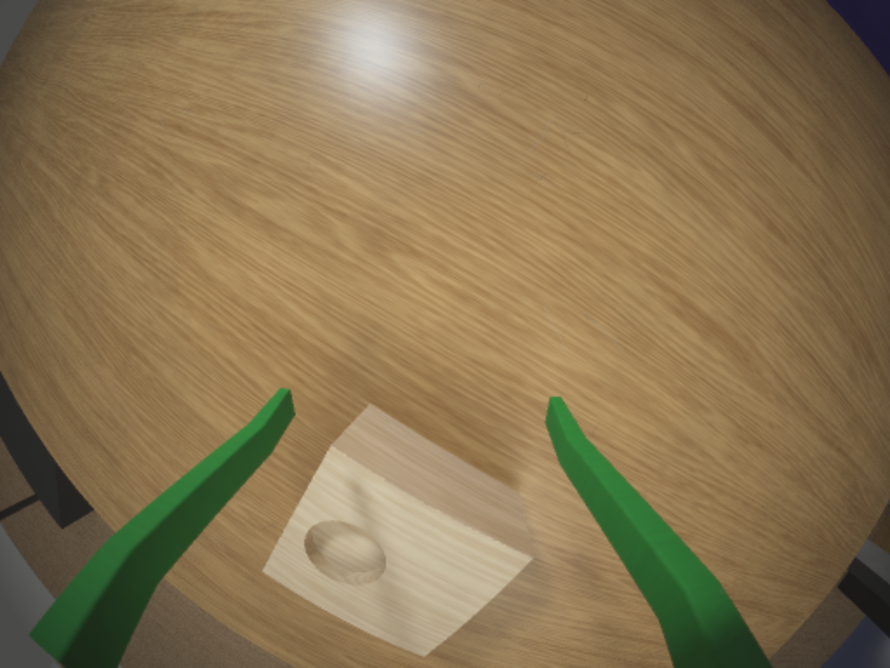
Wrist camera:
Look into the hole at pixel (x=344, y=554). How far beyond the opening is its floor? 1.1cm
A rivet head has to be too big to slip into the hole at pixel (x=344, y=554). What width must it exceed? 4.5cm
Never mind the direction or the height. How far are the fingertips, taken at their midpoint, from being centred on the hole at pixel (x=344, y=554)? 10.3cm
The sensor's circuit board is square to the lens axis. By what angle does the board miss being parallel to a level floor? 7°
